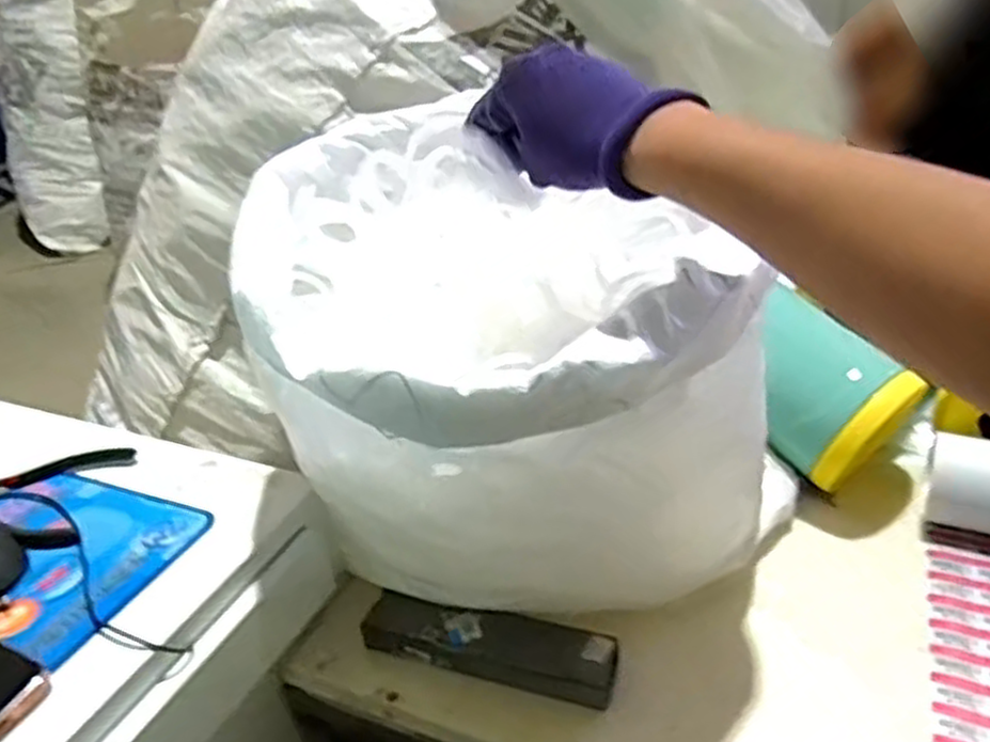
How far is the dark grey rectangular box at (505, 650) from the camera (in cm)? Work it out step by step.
Edge pixels: (369, 611), (616, 676)
Actual size ≈ 19.9 cm
Size in the image = √((616 − 369)² + (676 − 611)²) = 255 px
Focal length ≈ 790 px
Depth = focal length × actual size ÷ size in the image = 790 × 19.9 ÷ 255 = 61.7 cm
